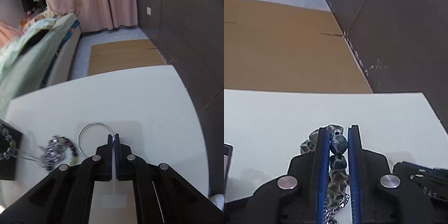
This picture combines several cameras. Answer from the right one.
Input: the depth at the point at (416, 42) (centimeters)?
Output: 88.8 centimeters.
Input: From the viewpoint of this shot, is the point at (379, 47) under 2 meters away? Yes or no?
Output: Yes.
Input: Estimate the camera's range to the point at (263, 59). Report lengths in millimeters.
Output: 988 millimeters.
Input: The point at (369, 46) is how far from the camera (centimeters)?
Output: 113.3 centimeters.
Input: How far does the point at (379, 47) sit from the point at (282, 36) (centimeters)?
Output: 45.2 centimeters.
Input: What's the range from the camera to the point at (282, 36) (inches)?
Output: 44.2 inches.
